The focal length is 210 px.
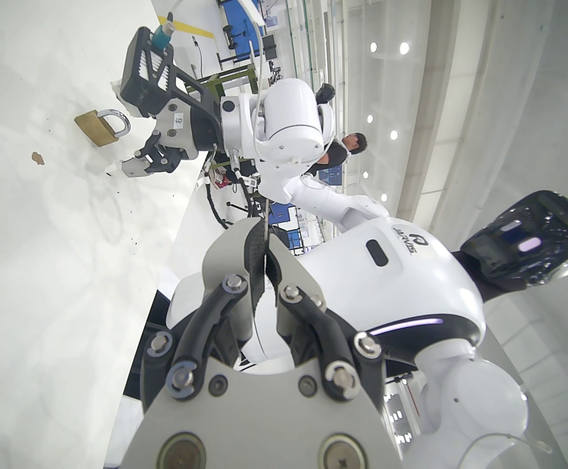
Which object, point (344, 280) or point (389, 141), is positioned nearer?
point (344, 280)

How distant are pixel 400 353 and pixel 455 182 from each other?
525.9 centimetres

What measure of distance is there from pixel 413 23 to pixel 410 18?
94 millimetres

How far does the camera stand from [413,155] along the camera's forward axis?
14.257 ft

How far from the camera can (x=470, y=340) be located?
1.088 feet

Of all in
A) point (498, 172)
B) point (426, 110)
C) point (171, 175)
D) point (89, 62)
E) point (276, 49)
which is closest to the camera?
point (89, 62)

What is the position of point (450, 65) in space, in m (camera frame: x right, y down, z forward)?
(2.865, -2.691, 3.045)

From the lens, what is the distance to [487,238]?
0.422 meters

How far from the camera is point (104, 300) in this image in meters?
0.260

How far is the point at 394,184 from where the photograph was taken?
4924 millimetres

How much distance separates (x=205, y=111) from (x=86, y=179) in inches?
7.29

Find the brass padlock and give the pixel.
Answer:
(95,129)

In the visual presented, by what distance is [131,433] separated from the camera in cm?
49.7

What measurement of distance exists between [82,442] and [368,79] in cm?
597.9

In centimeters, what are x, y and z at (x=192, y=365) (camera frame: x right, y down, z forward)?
(-2.3, 3.8, 6.2)

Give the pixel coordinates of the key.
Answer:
(266, 213)

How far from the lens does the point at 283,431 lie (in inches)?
1.95

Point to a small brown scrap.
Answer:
[37,157]

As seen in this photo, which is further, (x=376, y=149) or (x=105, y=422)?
(x=376, y=149)

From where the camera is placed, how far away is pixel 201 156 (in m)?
0.668
